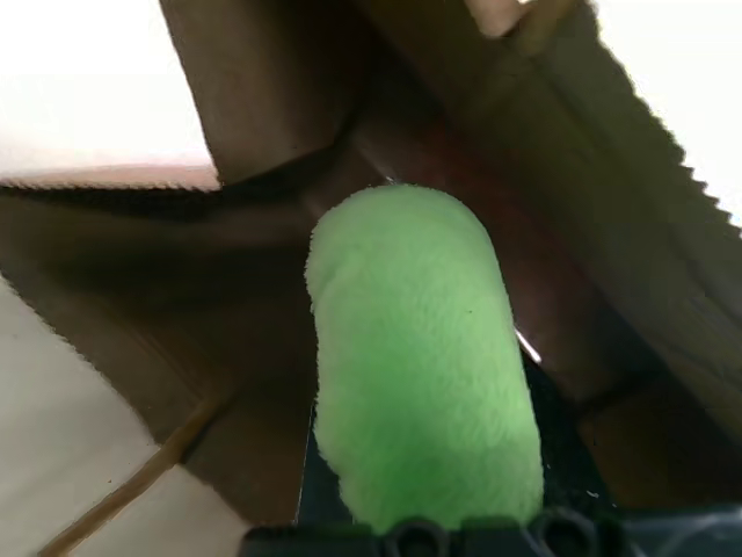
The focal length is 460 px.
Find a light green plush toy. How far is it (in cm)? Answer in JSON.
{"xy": [426, 432], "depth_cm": 5.1}
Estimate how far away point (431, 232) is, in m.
0.060
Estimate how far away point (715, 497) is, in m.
0.120
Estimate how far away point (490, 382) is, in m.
0.054
